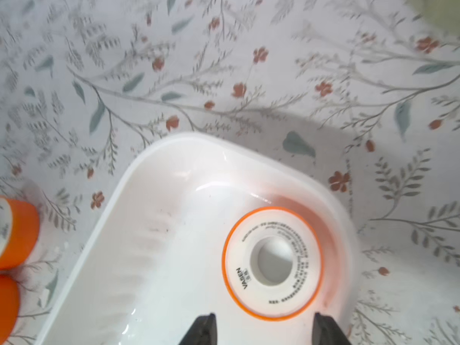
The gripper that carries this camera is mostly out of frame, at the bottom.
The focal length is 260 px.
Operator: Distance of the orange tape roll at pixel (0, 226) from the gripper fingertips in inches?
Robot: The fingertips are 12.3 inches from the orange tape roll at pixel (0, 226).
